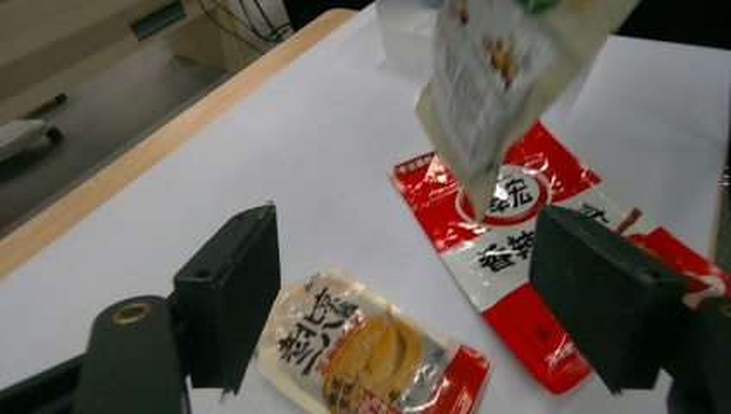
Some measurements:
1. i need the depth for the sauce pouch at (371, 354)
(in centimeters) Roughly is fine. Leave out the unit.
24
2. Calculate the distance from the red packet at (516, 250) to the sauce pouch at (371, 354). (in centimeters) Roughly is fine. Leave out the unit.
14
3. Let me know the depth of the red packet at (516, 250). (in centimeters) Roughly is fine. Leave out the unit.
29
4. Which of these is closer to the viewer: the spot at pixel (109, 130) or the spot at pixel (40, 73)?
spot at pixel (40, 73)
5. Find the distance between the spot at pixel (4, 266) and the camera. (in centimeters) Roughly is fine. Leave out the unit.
37
